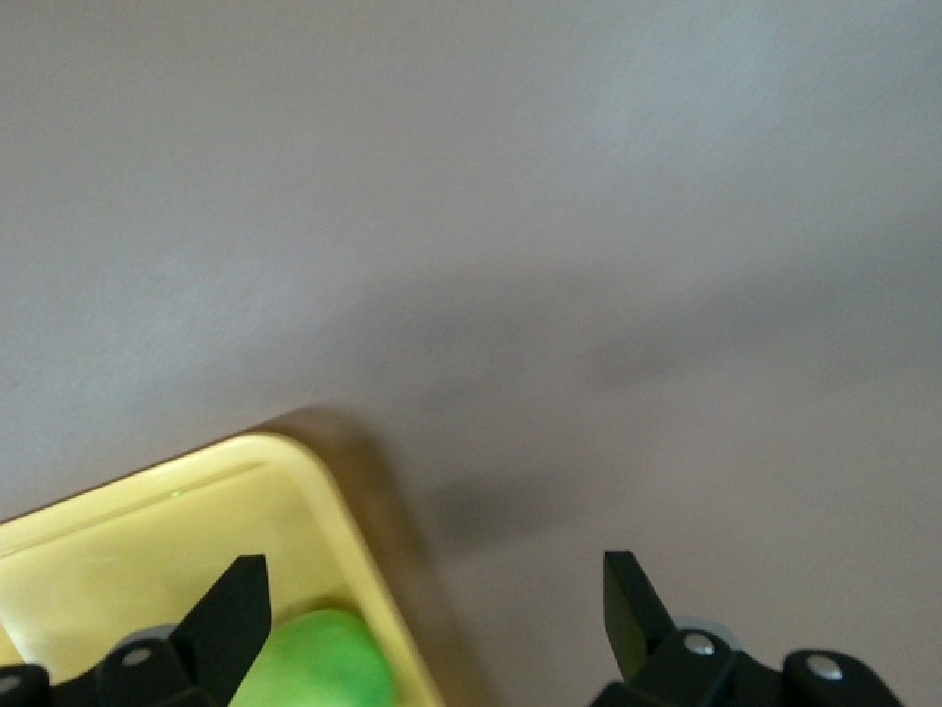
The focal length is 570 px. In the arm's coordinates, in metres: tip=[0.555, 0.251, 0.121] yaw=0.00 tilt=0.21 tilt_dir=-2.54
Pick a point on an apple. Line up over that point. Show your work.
Apple: pixel (321, 659)
Spot straight below the gripper: (492, 421)
Gap right in the picture: about -0.081 m
Gap up in the picture: about -0.114 m
Picture right, in the arm's axes = (cos(yaw), sin(yaw)) = (cos(0.00), sin(0.00)) = (1.000, 0.000)
Picture up, in the arm's axes = (-sin(yaw), cos(yaw)) = (0.000, 1.000)
Move = gap right * picture right + gap up * picture up = -0.081 * (1.000, 0.000) + (-0.114) * (0.000, 1.000) = (-0.081, -0.114) m
Target = tip + move = (0.555, 0.251) + (-0.081, -0.114) = (0.474, 0.137) m
Distance to move = sqrt((-0.081)^2 + (-0.114)^2) = 0.140 m
Lined up already (within 0.02 m)? 0.140 >= 0.02, so no
